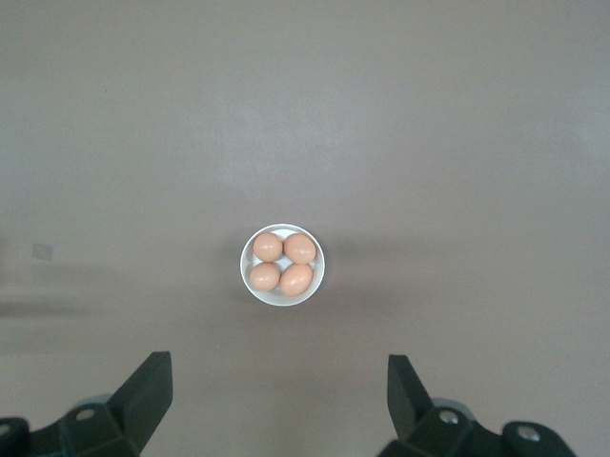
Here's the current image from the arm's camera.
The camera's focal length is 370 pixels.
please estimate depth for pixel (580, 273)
That's 0.583 meters.
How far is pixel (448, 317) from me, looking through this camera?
Estimated at 0.586 meters.
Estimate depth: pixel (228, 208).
Around 0.555 meters.
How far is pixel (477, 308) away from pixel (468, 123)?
Just about 0.290 meters.
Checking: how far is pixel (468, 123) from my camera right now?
Somewhere near 0.549 meters.
